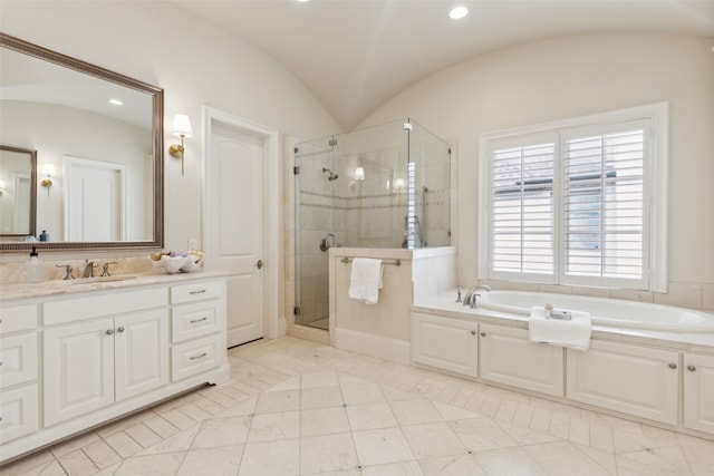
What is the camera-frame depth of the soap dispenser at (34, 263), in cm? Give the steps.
Opposite edges: (33, 246), (33, 282)
Real size across the view ≈ 21.2 cm
Size in the image = 282 - 246 = 36 px
Focal length ≈ 330 px
Depth = focal length · real size / size in the image = 330 · 21.2 / 36 = 194.3 cm
